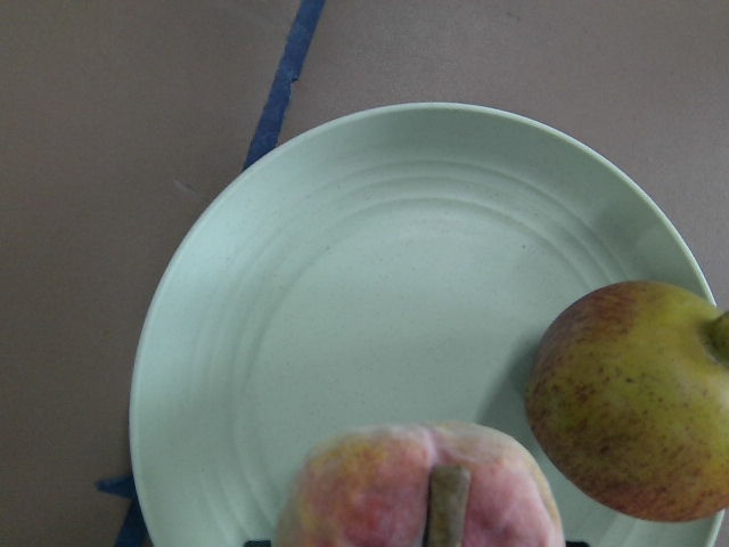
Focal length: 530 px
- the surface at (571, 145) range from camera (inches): 8.3
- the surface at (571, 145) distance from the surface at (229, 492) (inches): 7.4
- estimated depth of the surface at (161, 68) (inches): 8.7
